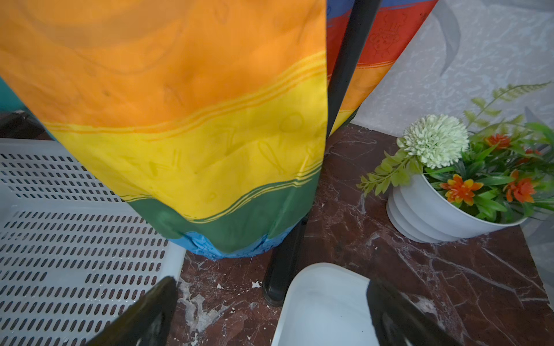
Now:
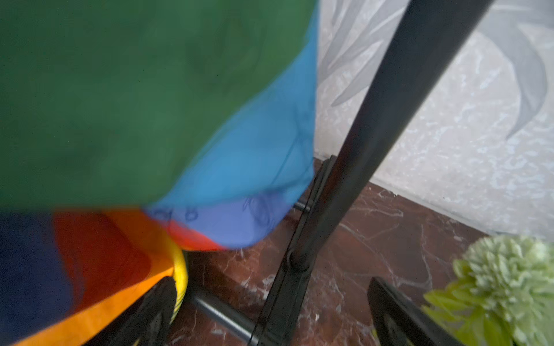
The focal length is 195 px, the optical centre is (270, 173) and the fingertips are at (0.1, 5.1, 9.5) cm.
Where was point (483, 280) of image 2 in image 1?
[409, 141]
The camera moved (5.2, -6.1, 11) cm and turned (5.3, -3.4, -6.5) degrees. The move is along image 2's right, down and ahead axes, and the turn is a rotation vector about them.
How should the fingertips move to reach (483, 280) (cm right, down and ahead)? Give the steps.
Match in image 1: (409, 141)
Lens distortion: small, but non-square pixels can throw off triangulation
Depth ≈ 12.9 cm
Right of the camera ≈ 14.2 cm
Down from the camera ≈ 6.6 cm
From the fingertips = (right, down, depth) - fingertips = (14.2, 6.6, 12.9) - (0.1, 5.1, 9.5) = (14.1, 1.5, 3.4) cm
Between the fingers? no
